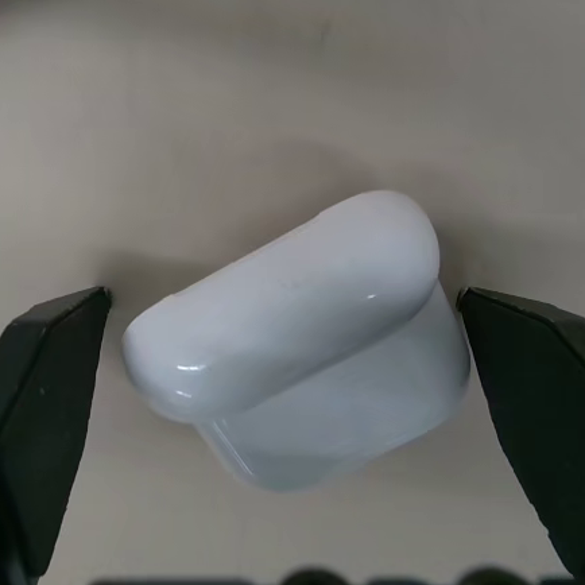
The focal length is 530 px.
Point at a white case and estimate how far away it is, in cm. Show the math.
Position in the image: (343, 387)
Endpoints: (190, 423), (439, 286)
Size in the image = √((439 - 190)² + (423 - 286)²) = 284 px
Actual size ≈ 4.7 cm
Depth = focal length · actual size / size in the image = 530 · 4.7 / 284 = 8.8 cm
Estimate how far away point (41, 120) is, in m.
0.094
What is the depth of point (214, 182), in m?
0.099
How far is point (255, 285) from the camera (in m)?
0.084
